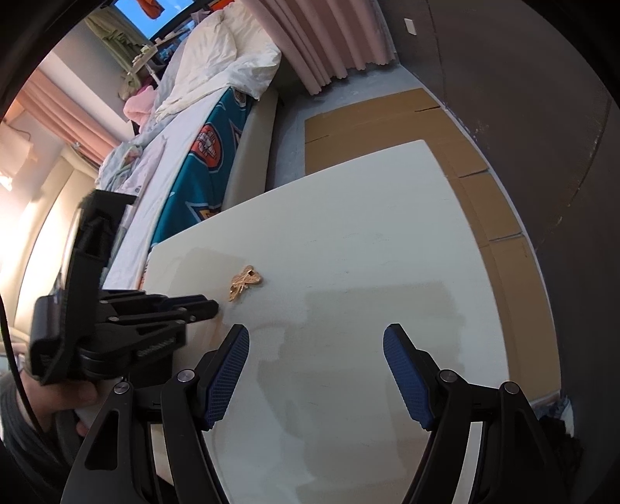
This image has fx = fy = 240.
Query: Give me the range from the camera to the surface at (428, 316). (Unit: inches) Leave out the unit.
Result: 5.7
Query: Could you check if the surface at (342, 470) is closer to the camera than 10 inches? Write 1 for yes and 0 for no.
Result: 1
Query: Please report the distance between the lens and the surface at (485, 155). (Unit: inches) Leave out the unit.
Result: 24.0
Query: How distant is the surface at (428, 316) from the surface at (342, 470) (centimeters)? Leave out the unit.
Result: 12.7
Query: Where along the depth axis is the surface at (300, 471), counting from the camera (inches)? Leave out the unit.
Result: 5.2
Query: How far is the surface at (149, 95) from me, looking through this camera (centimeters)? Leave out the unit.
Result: 105.4
